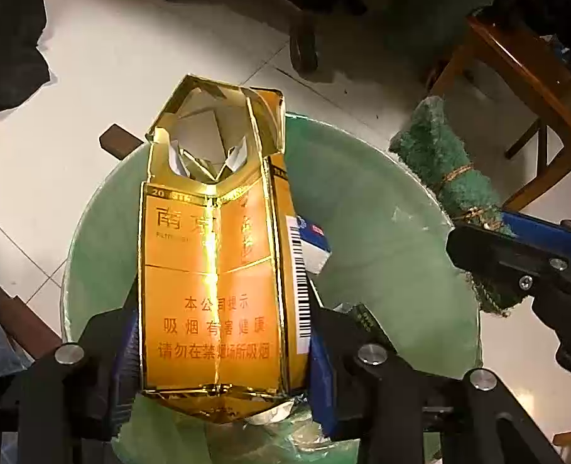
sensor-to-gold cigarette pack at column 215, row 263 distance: 4.1 inches
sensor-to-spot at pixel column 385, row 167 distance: 10.0 inches
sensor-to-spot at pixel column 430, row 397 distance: 3.0 inches
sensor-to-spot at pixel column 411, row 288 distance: 10.5 inches
